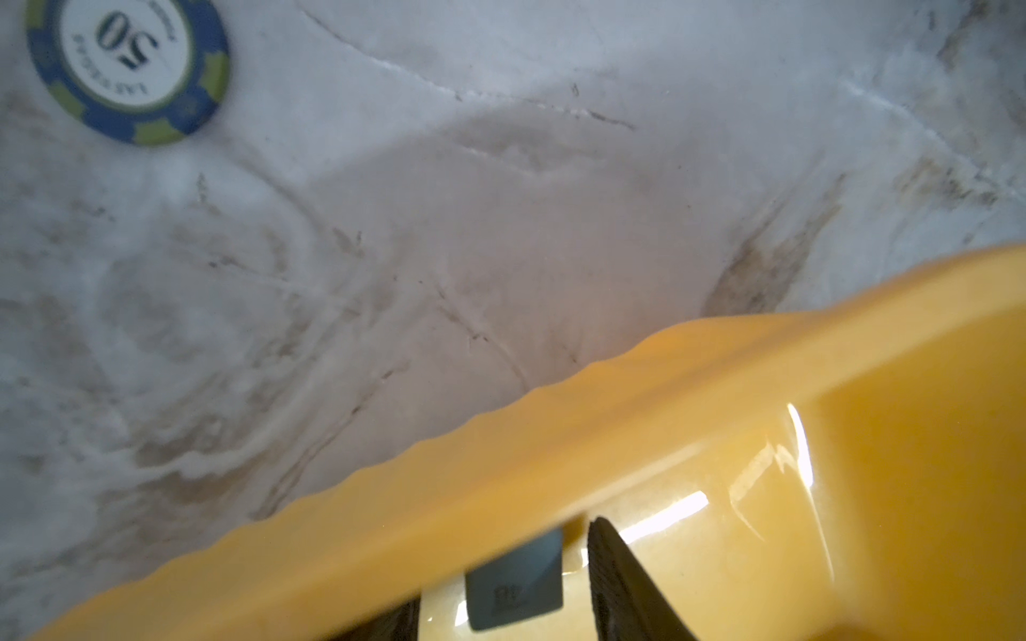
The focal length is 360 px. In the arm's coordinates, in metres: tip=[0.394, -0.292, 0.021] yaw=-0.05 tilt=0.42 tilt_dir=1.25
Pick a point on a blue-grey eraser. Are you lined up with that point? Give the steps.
Blue-grey eraser: at (516, 588)
Spot straight below the gripper: (507, 537)
Error right in the picture ~ 0.001 m
Error up in the picture ~ -0.008 m
Picture right, in the arm's axes = (cos(yaw), sin(yaw)) = (cos(-0.05), sin(-0.05)) = (0.999, -0.050)
Picture up, in the arm's axes = (-sin(yaw), cos(yaw)) = (0.050, 0.999)
Move = error right * picture right + error up * picture up = 0.001 * (0.999, -0.050) + (-0.008) * (0.050, 0.999) = (0.001, -0.008) m
Target = tip + move = (0.394, -0.292) + (0.001, -0.008) = (0.395, -0.300) m
Length of the move = sqrt(0.001**2 + (-0.008)**2) = 0.008 m
Lined up (within 0.02 m)? 0.008 < 0.02, so yes
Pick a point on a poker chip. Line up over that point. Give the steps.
Poker chip: at (127, 67)
Spot straight below the gripper: (507, 537)
Error right in the picture ~ -0.083 m
Error up in the picture ~ 0.107 m
Picture right, in the arm's axes = (cos(yaw), sin(yaw)) = (cos(-0.05), sin(-0.05)) = (0.999, -0.050)
Picture up, in the arm's axes = (-sin(yaw), cos(yaw)) = (0.050, 0.999)
Move = error right * picture right + error up * picture up = -0.083 * (0.999, -0.050) + 0.107 * (0.050, 0.999) = (-0.078, 0.111) m
Target = tip + move = (0.394, -0.292) + (-0.078, 0.111) = (0.316, -0.181) m
Length of the move = sqrt((-0.078)**2 + 0.111**2) = 0.136 m
Lined up before the move (within 0.02 m)? 0.136 >= 0.02, so no
